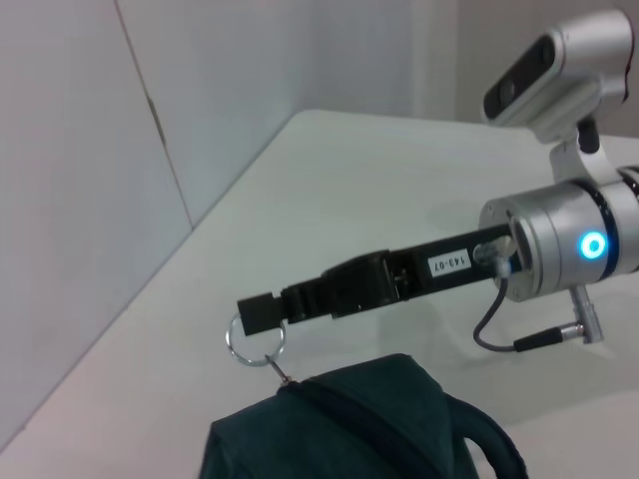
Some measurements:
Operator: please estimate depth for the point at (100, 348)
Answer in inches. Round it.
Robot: Approximately 20 inches.
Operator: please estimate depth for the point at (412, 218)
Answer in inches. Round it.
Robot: Approximately 23 inches.
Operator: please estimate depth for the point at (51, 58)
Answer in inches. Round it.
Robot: Approximately 16 inches.
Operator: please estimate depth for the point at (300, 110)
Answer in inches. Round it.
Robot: Approximately 30 inches.
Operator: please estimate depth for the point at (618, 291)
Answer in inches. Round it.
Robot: Approximately 20 inches.
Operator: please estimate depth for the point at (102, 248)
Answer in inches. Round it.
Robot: Approximately 20 inches.
